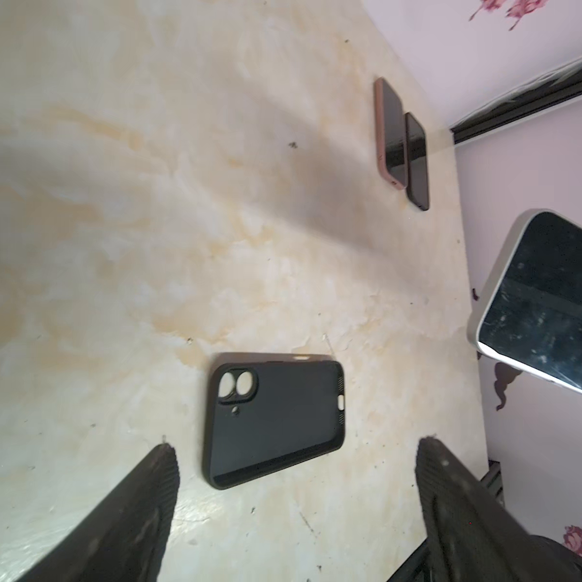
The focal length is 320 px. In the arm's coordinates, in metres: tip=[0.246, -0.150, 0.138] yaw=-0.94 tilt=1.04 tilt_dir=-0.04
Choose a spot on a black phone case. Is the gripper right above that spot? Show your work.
Black phone case: pixel (275, 427)
Going straight down, the gripper lands at: (123, 423)
Gap right in the image ≈ 0.115 m
Gap up in the image ≈ -0.014 m
Image right, in the arm's axes = (cos(yaw), sin(yaw)) = (cos(-0.94), sin(-0.94)) = (0.590, -0.808)
Image up, in the arm's axes = (-sin(yaw), cos(yaw)) = (0.808, 0.590)
Move = gap right * image right + gap up * image up = 0.115 * (0.590, -0.808) + (-0.014) * (0.808, 0.590) = (0.057, -0.101) m
New position = tip + move = (0.246, -0.150) + (0.057, -0.101) = (0.303, -0.251) m
Length of the move = sqrt(0.057^2 + (-0.101)^2) = 0.116 m
Lined up (within 0.02 m)? 0.116 >= 0.02, so no
